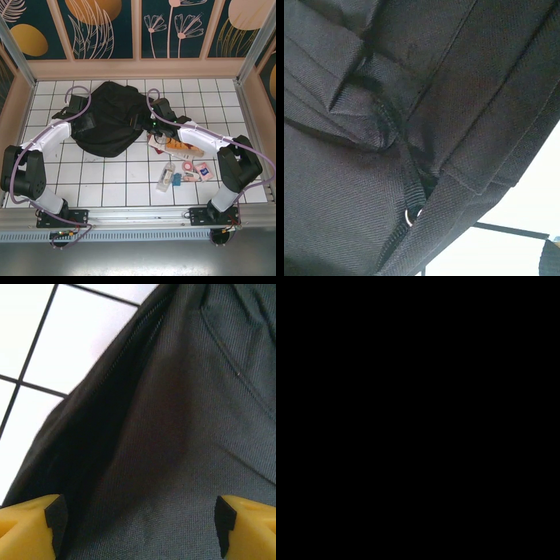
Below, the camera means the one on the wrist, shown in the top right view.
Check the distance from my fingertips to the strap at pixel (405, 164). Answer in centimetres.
6.4 cm
